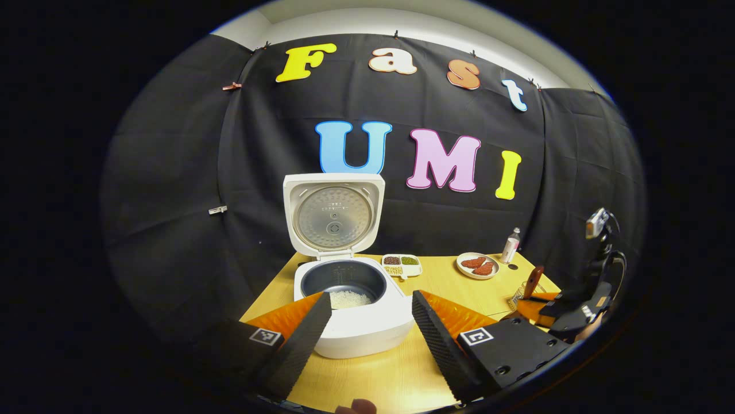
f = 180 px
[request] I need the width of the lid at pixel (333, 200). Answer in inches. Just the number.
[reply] 9.5
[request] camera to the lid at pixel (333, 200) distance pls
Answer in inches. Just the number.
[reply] 16.9
